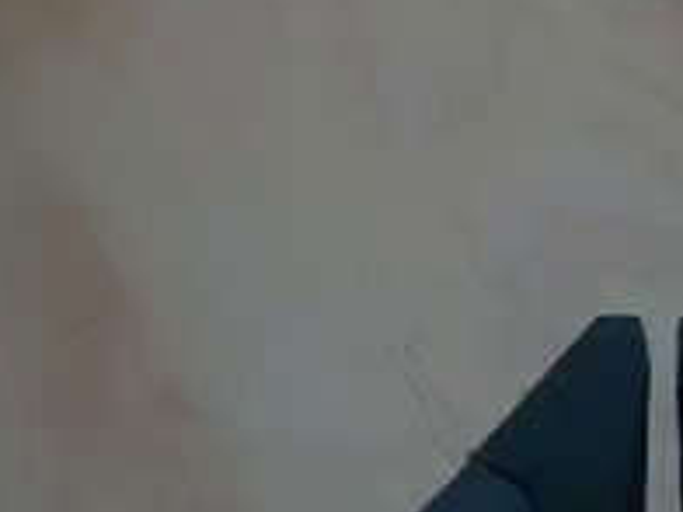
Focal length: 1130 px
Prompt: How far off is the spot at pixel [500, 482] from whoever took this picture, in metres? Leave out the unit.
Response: 0.071

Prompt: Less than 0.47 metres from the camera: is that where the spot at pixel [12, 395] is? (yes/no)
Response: yes

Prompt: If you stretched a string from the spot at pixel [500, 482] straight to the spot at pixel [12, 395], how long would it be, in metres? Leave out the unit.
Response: 0.136

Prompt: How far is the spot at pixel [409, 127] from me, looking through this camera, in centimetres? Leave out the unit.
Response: 16.5

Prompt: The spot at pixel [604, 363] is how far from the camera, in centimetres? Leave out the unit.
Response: 9.0

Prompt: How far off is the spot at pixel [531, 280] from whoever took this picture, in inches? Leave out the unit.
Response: 5.8

